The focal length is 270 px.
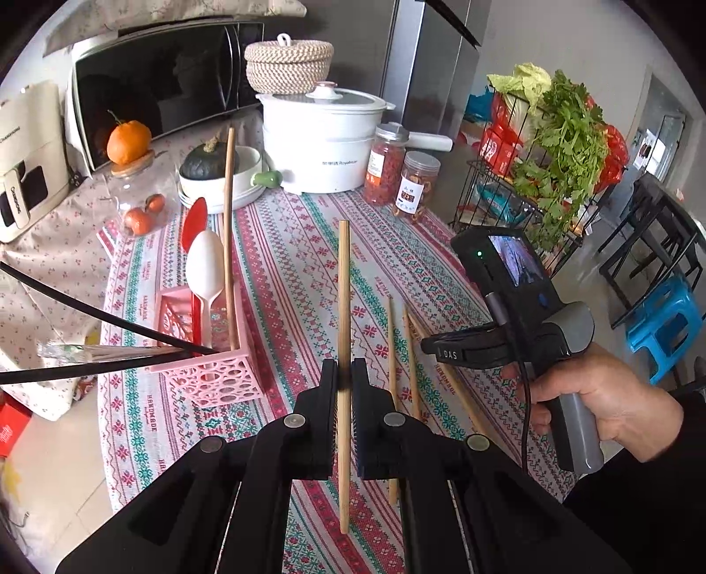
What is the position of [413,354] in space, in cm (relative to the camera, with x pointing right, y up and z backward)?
(7.8, -6.5, -29.7)

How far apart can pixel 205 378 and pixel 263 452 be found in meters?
0.160

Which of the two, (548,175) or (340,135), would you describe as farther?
(340,135)

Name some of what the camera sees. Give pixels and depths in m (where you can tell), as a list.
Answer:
- pink perforated utensil basket (207, 361): 0.165 m
- white electric pot (324, 141): 0.394 m
- red spoon (193, 223): 0.185 m
- microwave (163, 84)
- wooden chopstick (343, 300): 0.146 m
- white spoon (203, 269): 0.188 m

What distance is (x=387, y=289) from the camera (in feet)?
1.190

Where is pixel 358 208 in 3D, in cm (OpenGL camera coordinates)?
(2.5, 16.5, -48.1)

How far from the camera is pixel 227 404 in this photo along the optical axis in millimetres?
240

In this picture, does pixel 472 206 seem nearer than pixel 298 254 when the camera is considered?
No

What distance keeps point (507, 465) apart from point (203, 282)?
215 mm

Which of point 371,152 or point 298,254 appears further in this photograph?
point 371,152

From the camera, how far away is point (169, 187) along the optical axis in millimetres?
413

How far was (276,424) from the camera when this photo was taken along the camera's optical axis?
0.076m

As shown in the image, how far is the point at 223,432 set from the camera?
22.1 cm

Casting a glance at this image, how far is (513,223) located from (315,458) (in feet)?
1.986

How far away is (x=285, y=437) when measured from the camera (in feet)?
0.233

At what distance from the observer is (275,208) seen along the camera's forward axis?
45.3 cm

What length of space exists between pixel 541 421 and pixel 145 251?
0.553 m

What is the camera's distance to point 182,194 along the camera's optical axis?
39.3 centimetres
